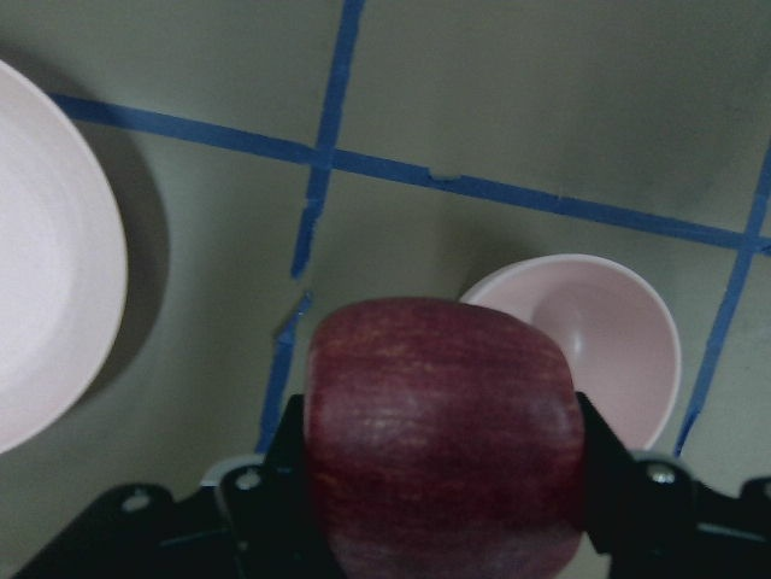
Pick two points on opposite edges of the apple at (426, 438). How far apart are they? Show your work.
Real size ≈ 6.1 cm
Opposite edges: (305, 438), (582, 438)
Size in the image = 582 - 305 = 277 px
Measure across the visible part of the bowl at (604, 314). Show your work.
Real size ≈ 10.2 cm
Opposite edges: (521, 262), (675, 398)
Size in the image = sqrt((675 - 521)^2 + (398 - 262)^2) = 205 px
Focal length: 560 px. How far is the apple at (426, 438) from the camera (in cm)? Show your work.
Depth = focal length * real size / size in the image = 560 * 6.1 / 277 = 12.3 cm
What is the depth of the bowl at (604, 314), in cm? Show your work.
Depth = focal length * real size / size in the image = 560 * 10.2 / 205 = 27.9 cm
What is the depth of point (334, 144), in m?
0.277
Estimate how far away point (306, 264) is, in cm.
28.6
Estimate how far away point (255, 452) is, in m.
0.299
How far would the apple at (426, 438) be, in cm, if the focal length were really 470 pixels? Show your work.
Depth = focal length * real size / size in the image = 470 * 6.1 / 277 = 10.4 cm
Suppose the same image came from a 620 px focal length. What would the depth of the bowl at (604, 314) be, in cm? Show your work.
Depth = focal length * real size / size in the image = 620 * 10.2 / 205 = 30.8 cm
